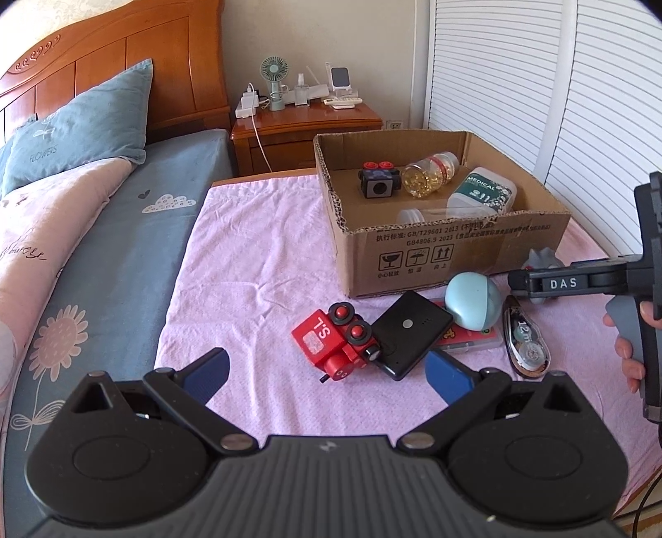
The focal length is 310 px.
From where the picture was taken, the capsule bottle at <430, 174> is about 348 millimetres away.
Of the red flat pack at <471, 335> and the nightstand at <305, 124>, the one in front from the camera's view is the red flat pack.
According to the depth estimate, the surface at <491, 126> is 791 millimetres from the camera.
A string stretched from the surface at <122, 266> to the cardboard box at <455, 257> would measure 507 millimetres.
